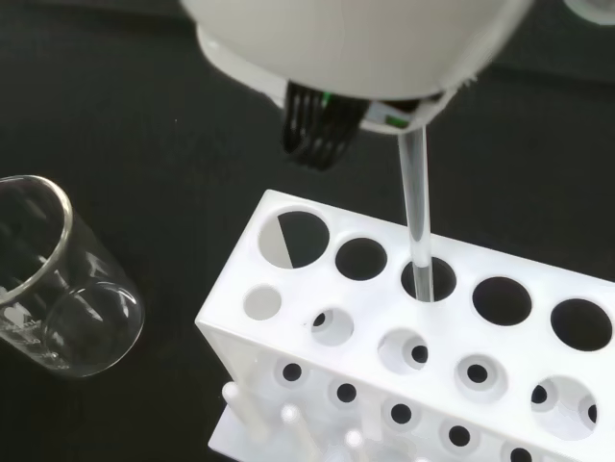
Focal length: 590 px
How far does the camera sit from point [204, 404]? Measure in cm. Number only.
31.4
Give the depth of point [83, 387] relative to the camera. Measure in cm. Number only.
32.7
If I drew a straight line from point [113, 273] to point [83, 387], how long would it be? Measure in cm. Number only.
6.9
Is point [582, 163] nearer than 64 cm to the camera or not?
yes
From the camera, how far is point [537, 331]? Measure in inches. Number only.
8.7
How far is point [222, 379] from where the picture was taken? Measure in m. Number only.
0.320
